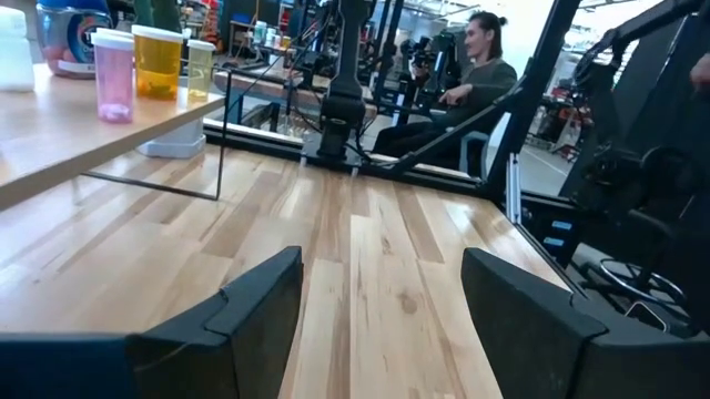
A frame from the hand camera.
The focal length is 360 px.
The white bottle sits 14.2 inches from the gripper's fingertips.
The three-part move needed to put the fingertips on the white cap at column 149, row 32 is 8.2 inches to the left, 3.6 inches up and 10.9 inches forward.
